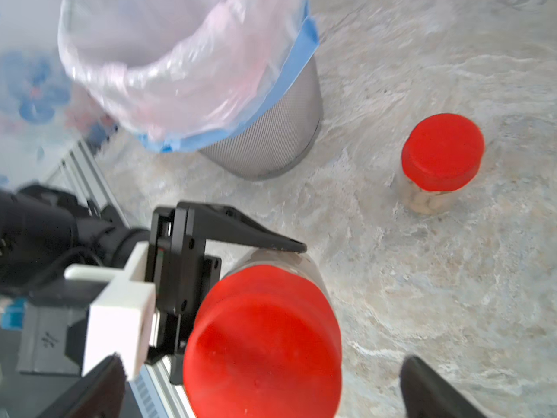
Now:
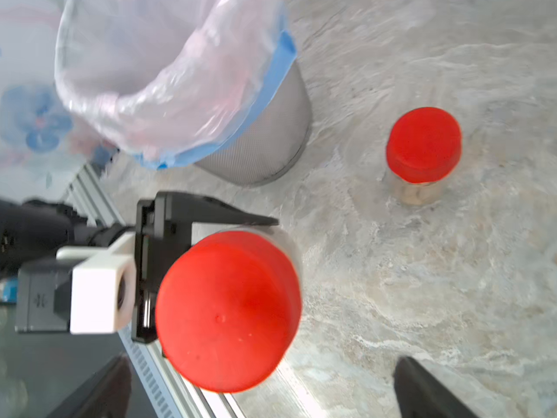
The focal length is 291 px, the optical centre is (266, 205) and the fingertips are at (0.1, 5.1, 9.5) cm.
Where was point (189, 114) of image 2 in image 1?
[203, 95]
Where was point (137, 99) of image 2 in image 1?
[149, 73]
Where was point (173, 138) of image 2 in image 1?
[181, 120]
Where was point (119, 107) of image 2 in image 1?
[128, 79]
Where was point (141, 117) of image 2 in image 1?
[151, 92]
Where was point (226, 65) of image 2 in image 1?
[247, 45]
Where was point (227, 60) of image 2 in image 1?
[249, 40]
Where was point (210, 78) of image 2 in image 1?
[229, 57]
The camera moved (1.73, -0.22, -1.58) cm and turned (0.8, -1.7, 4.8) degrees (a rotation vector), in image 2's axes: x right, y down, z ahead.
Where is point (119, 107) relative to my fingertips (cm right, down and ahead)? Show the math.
Same point in image 1: (128, 79)
Lens distortion: small
Corrected for the turn = (128, 79) rotated by (-0.8, 1.7, -4.8) degrees = (130, 97)
Parallax in x = 130 − 119 = 11 px
Pixels from centre = 130 − 266 = -136 px
Depth = (focal length × move right − pixels from centre × move ahead) / parallax = (291 × 1.73 − (-136) × (-1.58)) / 11 = (503.43 − 214.88) / 11 = 288.55 / 11 = 26.2 cm
Right of the camera ≈ -13.1 cm
Down from the camera ≈ -8.2 cm
From the fingertips = (right, down, depth) − fingertips = (-13.1, -8.2, 26.2) − (0.1, 5.1, 9.5) = (-13.2, -13.3, 16.7) cm
Between the fingers? no
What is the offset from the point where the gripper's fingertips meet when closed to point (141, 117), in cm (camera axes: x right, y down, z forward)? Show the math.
Same point in image 1: (151, 92)
Lens distortion: small
Corrected for the turn = (151, 92) rotated by (-0.8, 1.7, -4.8) degrees = (153, 107)
Parallax in x = 153 − 141 = 12 px
Pixels from centre = 153 − 266 = -113 px
Depth = (focal length × move right − pixels from centre × move ahead) / parallax = (291 × 1.73 − (-113) × (-1.58)) / 12 = (503.43 − 178.54) / 12 = 324.89 / 12 = 27.1 cm
Right of the camera ≈ -11.6 cm
Down from the camera ≈ -7.6 cm
From the fingertips = (right, down, depth) − fingertips = (-11.6, -7.6, 27.1) − (0.1, 5.1, 9.5) = (-11.7, -12.7, 17.6) cm
Between the fingers? no
